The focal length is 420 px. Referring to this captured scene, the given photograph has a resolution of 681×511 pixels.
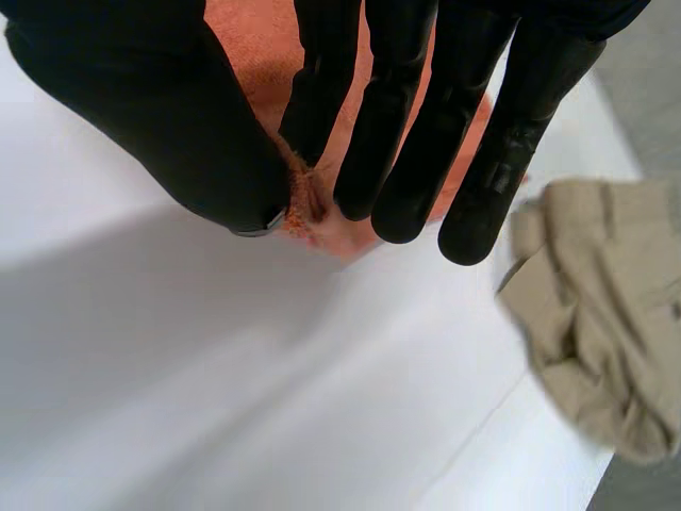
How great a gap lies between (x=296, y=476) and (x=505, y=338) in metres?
0.20

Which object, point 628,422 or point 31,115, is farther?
point 628,422

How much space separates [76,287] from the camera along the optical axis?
0.638ft

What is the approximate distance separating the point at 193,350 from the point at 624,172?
606mm

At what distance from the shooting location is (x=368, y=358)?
271 millimetres

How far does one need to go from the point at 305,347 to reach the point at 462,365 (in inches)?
5.18

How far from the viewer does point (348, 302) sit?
0.896 feet

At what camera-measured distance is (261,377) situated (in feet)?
0.76

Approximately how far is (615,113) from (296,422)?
634 millimetres

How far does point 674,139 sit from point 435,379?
1.742 feet

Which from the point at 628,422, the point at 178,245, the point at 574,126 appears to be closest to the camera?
the point at 178,245

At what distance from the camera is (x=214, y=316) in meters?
0.23

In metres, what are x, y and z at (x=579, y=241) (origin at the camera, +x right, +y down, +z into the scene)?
(0.198, -0.009, 0.341)

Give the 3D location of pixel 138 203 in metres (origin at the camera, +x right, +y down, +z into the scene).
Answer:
(-0.103, -0.025, 0.218)

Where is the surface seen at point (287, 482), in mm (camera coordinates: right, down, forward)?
(-27, 126, 228)

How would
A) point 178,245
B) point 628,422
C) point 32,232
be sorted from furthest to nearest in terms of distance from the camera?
point 628,422 > point 178,245 > point 32,232

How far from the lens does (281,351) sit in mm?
241

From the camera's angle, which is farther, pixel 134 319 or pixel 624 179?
pixel 624 179

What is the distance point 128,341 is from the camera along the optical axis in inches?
7.90

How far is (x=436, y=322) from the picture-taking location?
1.015 ft

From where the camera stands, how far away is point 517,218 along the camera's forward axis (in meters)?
0.38

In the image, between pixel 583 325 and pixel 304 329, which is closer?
pixel 304 329

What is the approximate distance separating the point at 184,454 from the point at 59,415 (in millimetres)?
59
